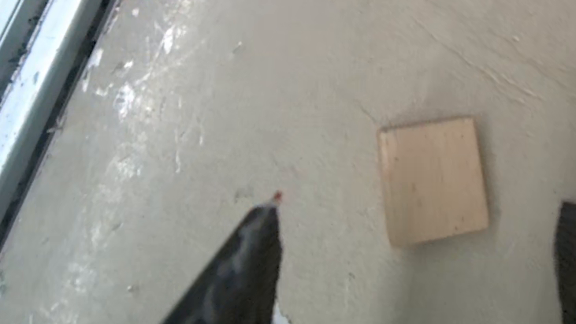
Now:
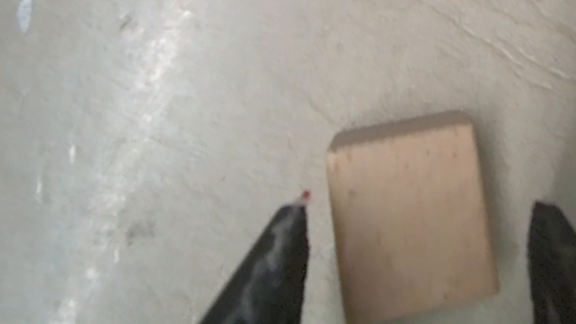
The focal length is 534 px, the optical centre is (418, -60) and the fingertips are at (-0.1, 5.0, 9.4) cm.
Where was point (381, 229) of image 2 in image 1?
[415, 182]
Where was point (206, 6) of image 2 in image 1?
[291, 39]
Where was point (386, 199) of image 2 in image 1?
[418, 163]
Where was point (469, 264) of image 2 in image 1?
[472, 208]
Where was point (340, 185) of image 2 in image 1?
[388, 154]
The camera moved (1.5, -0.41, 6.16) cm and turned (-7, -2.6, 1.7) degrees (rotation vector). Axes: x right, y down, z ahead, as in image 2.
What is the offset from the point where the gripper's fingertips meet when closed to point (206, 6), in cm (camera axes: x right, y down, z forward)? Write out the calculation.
Same point in image 1: (291, 39)
Lens distortion: small
With the camera's turn undone = (291, 39) rotated by (7, 2.6, -1.7) degrees = (320, -25)
Disparity in x = 320 - 206 = 114 px
Pixels from centre = 320 - 418 = -98 px
Depth = (focal length * move right - pixels from centre * move ahead) / disparity = (534 * 1.5 - (-98) * 6.16) / 114 = (801 - (-603.68)) / 114 = 1404.68 / 114 = 12.3 cm
Right of the camera = (x - centre x) * depth / focal length = (206 - 418) * 12.3 / 534 = -4.9 cm
Down from the camera = (y - centre y) * depth / focal length = (6 - (-60)) * 12.3 / 534 = 1.5 cm
Offset = (right, down, depth) - fingertips = (-4.9, 1.5, 12.3) - (-0.1, 5.0, 9.4) = (-4.8, -3.5, 2.9) cm
Would closing now pinch that exact spot? no
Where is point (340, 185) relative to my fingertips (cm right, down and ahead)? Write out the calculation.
Same point in image 1: (388, 154)
Lens distortion: small
With the camera's turn undone = (388, 154) rotated by (7, 2.6, -1.7) degrees = (418, 82)
Disparity in y = 82 - 185 = -103 px
Pixels from centre = 82 - (-60) = 142 px
Depth = (focal length * move down - pixels from centre * move ahead) / disparity = (534 * (-0.41) - 142 * 6.16) / (-103) = (-218.94 - 874.72) / (-103) = -1093.66 / (-103) = 10.6 cm
Right of the camera: about -1.6 cm
Down from the camera: about 4.6 cm
Offset = (right, down, depth) - fingertips = (-1.6, 4.6, 10.6) - (-0.1, 5.0, 9.4) = (-1.5, -0.4, 1.2) cm
Would closing now pinch that exact spot? maybe
